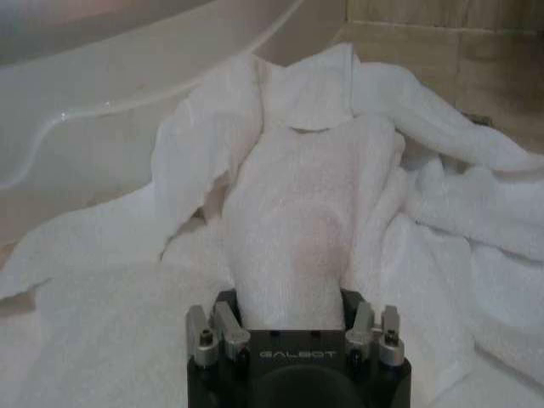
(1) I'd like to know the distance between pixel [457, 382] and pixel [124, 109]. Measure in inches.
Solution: 14.8 inches.
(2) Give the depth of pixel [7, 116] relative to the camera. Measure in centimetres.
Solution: 28.4 centimetres.
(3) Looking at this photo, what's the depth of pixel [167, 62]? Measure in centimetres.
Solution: 33.9 centimetres.
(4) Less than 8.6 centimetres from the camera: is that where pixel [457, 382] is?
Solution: No.
